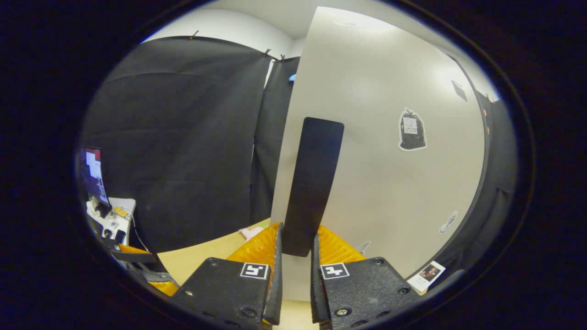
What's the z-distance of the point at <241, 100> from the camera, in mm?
678mm

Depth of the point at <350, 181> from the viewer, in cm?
13.8cm

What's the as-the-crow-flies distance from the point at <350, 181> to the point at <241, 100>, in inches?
30.4in

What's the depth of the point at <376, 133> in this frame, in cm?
12.6cm

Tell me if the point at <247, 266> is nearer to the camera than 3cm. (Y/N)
N

